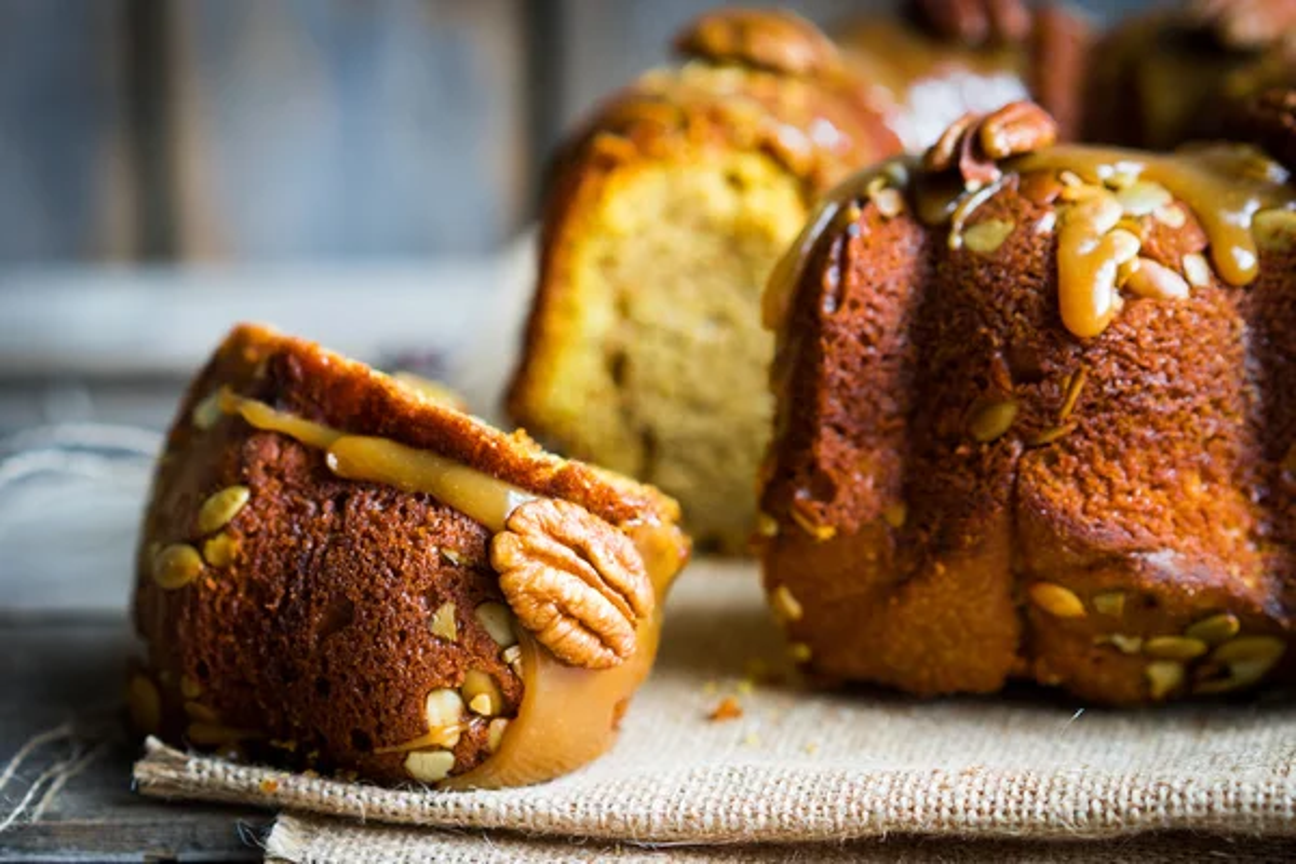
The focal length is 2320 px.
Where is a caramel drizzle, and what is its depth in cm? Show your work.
Position in the image: (392, 463)
Edges: (221, 402), (519, 506)
Apparent size = sqrt((519 - 221)^2 + (506 - 402)^2) = 316 px
Actual size ≈ 5.0 cm
Depth = focal length * actual size / apparent size = 2320 * 5.0 / 316 = 36.7 cm
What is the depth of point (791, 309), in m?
0.401
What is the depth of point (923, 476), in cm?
39.4
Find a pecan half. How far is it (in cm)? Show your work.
Position in the image: (573, 582)
Edges: (515, 510), (631, 655)
Apparent size = sqrt((631 - 515)^2 + (655 - 510)^2) = 186 px
Actual size ≈ 2.9 cm
Depth = focal length * actual size / apparent size = 2320 * 2.9 / 186 = 36.2 cm
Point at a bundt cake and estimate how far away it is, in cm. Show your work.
Position in the image: (1037, 422)
Edges: (977, 690), (1098, 150)
Apparent size = sqrt((1098 - 977)^2 + (690 - 150)^2) = 553 px
Actual size ≈ 9.3 cm
Depth = focal length * actual size / apparent size = 2320 * 9.3 / 553 = 39.0 cm
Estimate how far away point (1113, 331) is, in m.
0.380
